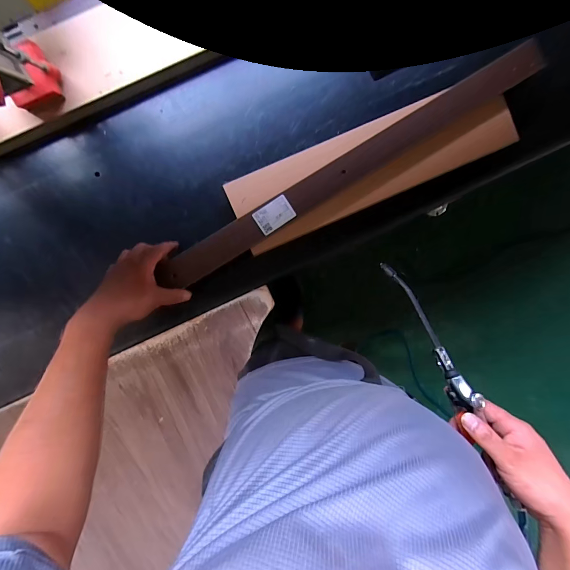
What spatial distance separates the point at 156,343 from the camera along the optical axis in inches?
22.44

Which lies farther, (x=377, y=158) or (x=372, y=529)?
(x=377, y=158)

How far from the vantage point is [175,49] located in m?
0.517

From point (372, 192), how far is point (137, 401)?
547 millimetres

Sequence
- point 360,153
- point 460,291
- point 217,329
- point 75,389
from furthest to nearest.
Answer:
point 460,291 > point 217,329 > point 360,153 > point 75,389

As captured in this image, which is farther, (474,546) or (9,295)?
(9,295)

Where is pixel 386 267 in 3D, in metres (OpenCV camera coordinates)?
(0.140, -0.024, 0.445)

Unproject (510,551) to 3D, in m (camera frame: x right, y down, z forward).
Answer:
(0.172, 0.203, 0.245)

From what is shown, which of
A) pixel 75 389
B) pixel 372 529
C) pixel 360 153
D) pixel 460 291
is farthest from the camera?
pixel 460 291

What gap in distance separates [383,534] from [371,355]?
4.025 ft

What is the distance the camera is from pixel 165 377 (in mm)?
573

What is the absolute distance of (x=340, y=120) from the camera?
0.558 meters

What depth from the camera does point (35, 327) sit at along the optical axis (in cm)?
55.4

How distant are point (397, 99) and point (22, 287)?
712 mm

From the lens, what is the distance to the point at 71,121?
0.535m

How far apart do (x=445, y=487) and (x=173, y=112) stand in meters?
0.627

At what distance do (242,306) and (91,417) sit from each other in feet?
0.911

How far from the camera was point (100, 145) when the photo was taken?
1.811ft

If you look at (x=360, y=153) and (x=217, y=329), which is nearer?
(x=360, y=153)

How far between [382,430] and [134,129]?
0.588m

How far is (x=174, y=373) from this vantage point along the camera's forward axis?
573 mm

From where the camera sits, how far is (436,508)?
0.248 meters

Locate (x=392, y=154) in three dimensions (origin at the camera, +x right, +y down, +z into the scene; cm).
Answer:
(17.5, -21.4, 52.6)
